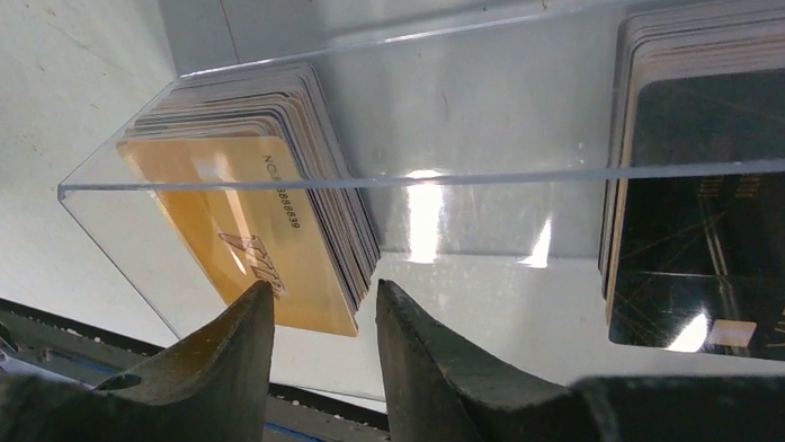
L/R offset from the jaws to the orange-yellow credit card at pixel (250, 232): 2cm left
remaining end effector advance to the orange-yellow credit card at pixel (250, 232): 1cm
